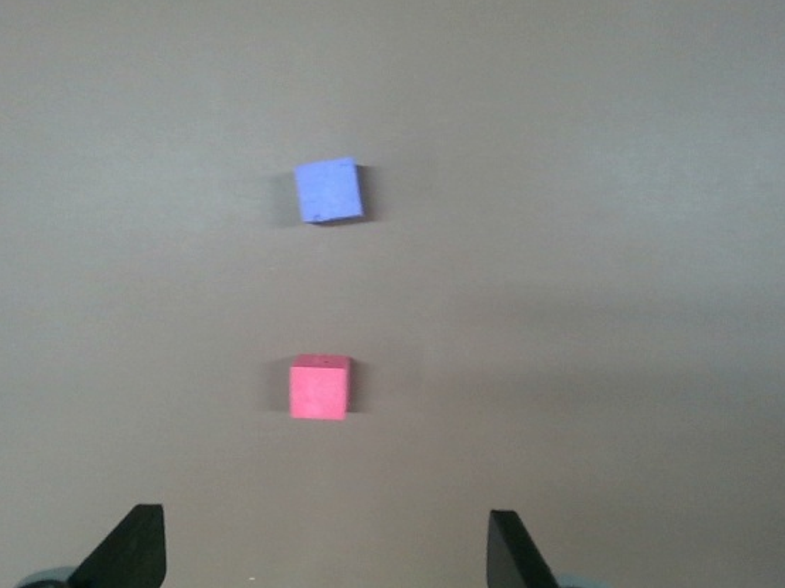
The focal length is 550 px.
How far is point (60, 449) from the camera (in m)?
0.698
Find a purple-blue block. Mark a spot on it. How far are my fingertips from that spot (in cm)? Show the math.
Where the fingertips would meet: at (327, 541), depth ≈ 16.4 cm
Purple-blue block: at (326, 184), depth ≈ 56.6 cm
Forward = object depth − fingertip depth = 56.6 − 16.4 = 40.2 cm
Right of the fingertips ≈ -2.6 cm
Down from the fingertips ≈ -21.5 cm
Distance = √(forward² + right² + down²) = √(40.2² + (-2.6)² + (-21.5)²) = 45.7 cm
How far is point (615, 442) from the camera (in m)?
0.660
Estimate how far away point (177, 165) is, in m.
0.628
